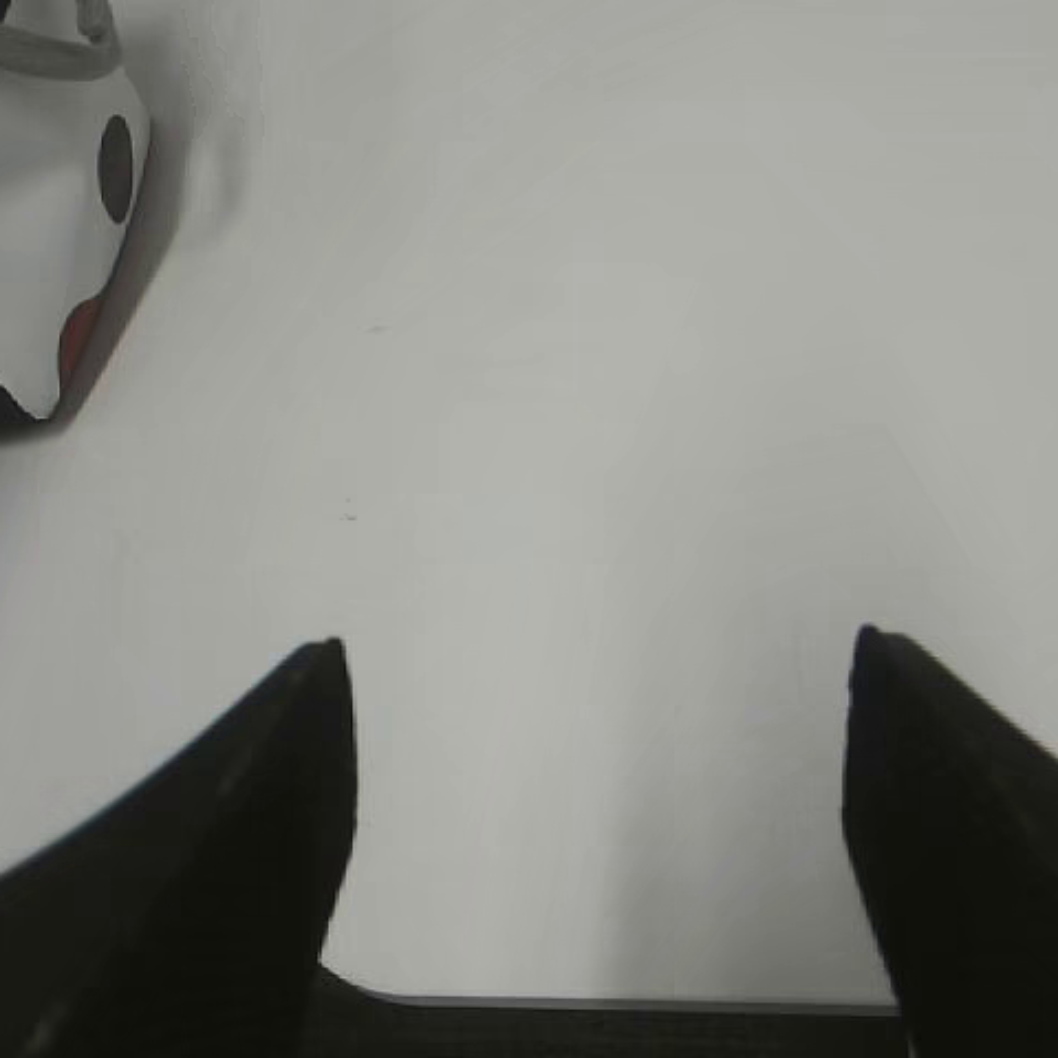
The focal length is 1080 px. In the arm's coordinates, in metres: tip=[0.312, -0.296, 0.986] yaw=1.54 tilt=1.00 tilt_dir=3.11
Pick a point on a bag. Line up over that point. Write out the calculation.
Bag: pixel (23, 120)
Going straight down, the gripper lands at: (594, 1005)
Gap right in the image ≈ -0.216 m
Gap up in the image ≈ 0.309 m
Image right, in the arm's axes = (cos(yaw), sin(yaw)) = (cos(1.54), sin(1.54)) = (0.031, 1.000)
Image up, in the arm's axes = (-sin(yaw), cos(yaw)) = (-1.000, 0.031)
Move = gap right × image right + gap up × image up = -0.216 × (0.031, 1.000) + 0.309 × (-1.000, 0.031) = (-0.316, -0.206) m
New position = tip + move = (0.312, -0.296) + (-0.316, -0.206) = (-0.004, -0.502) m
Length of the move = √((-0.316)² + (-0.206)²) = 0.377 m
Lined up before moving (within 0.02 m)? 0.377 ≥ 0.02, so no
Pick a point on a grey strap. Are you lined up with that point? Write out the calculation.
Grey strap: pixel (14, 49)
Going straight down, the gripper lands at: (594, 1005)
Gap right in the image ≈ -0.207 m
Gap up in the image ≈ 0.310 m
Image right, in the arm's axes = (cos(yaw), sin(yaw)) = (cos(1.54), sin(1.54)) = (0.031, 1.000)
Image up, in the arm's axes = (-sin(yaw), cos(yaw)) = (-1.000, 0.031)
Move = gap right × image right + gap up × image up = -0.207 × (0.031, 1.000) + 0.310 × (-1.000, 0.031) = (-0.316, -0.197) m
New position = tip + move = (0.312, -0.296) + (-0.316, -0.197) = (-0.004, -0.493) m
Length of the move = √((-0.316)² + (-0.197)²) = 0.372 m
Lined up (within 0.02 m)? 0.372 ≥ 0.02, so no
